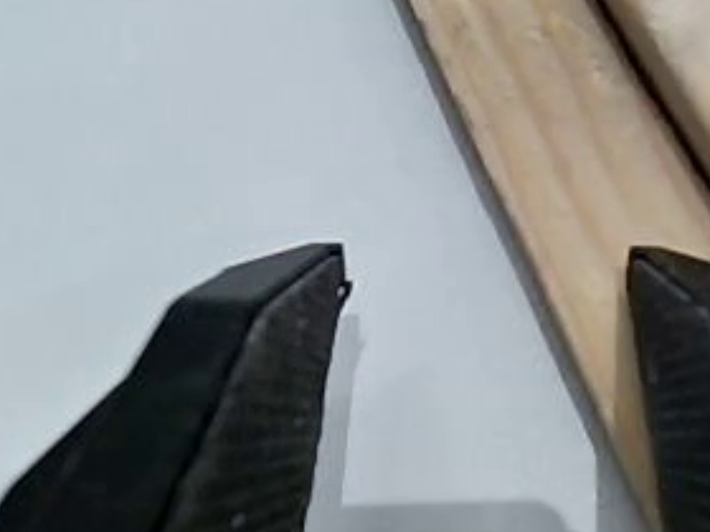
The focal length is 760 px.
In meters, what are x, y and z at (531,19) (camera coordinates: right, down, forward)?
(0.027, -0.038, 0.113)

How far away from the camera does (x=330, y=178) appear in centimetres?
12.7

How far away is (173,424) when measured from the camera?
0.066m

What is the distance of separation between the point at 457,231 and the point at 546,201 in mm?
16

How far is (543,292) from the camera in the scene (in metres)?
0.101

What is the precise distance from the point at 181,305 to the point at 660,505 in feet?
0.180

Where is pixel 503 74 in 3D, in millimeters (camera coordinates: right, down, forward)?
(22, -29, 112)

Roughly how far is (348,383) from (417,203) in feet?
0.096

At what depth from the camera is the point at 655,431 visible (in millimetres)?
83

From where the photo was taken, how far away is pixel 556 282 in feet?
0.325

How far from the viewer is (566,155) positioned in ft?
0.341

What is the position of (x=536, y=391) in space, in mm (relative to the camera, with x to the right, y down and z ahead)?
(24, 17, 102)

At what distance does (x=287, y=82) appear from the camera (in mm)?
137

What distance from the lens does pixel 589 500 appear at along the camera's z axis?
95 mm

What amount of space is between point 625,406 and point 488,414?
2.0 centimetres

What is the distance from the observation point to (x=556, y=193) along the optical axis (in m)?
0.103
